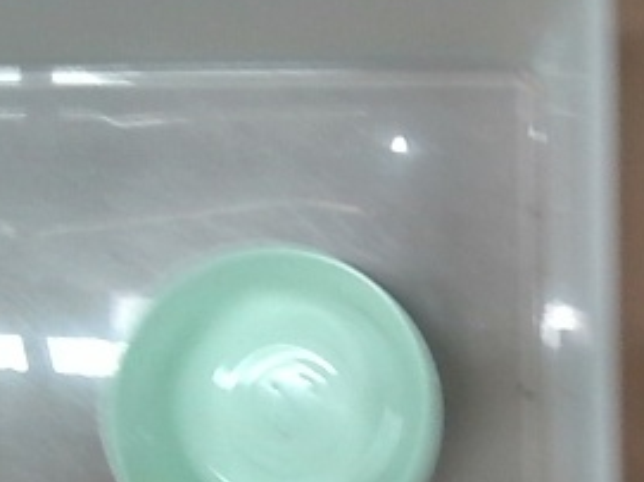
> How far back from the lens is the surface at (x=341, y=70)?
About 0.394 metres
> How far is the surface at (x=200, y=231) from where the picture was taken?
About 0.396 metres
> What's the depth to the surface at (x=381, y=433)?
About 0.376 metres
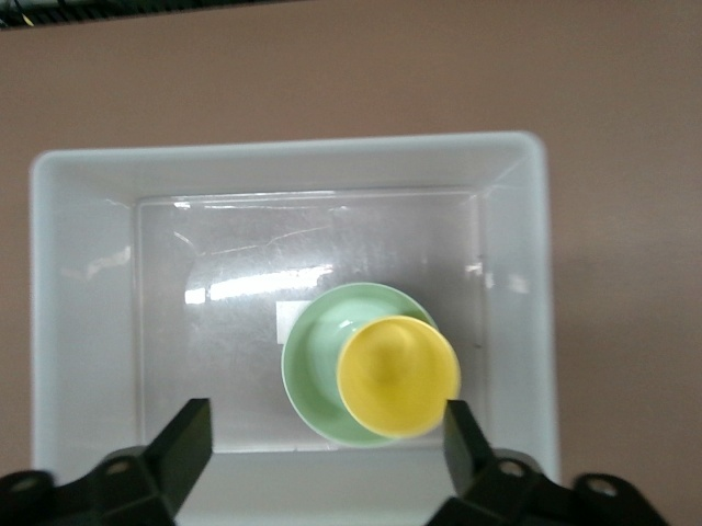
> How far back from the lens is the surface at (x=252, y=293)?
About 0.355 metres
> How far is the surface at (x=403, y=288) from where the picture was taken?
About 0.352 metres
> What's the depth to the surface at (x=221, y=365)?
About 0.354 metres
